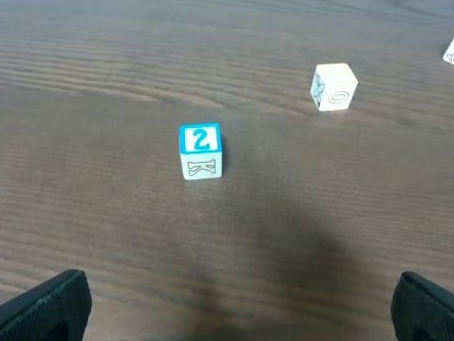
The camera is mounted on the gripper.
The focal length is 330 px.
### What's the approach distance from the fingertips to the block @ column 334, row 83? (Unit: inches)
8.8

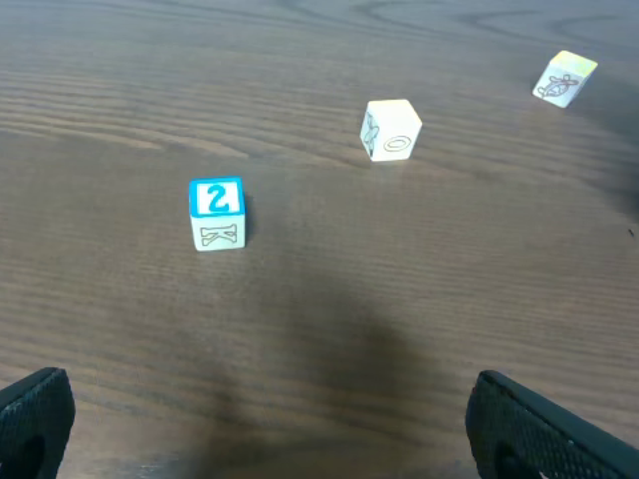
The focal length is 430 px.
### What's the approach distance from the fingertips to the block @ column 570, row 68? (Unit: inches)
11.8

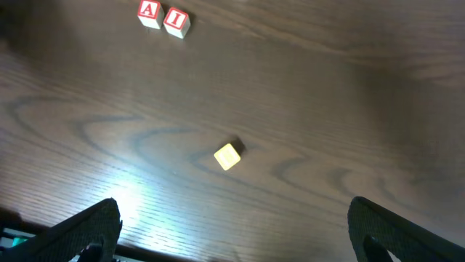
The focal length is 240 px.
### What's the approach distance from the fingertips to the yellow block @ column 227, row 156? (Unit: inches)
9.2

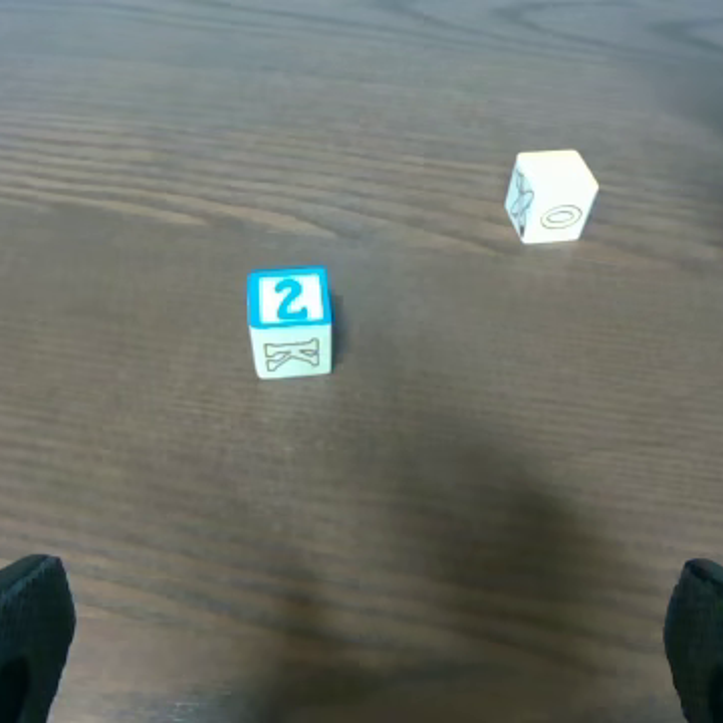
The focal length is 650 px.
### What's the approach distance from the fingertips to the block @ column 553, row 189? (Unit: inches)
8.8

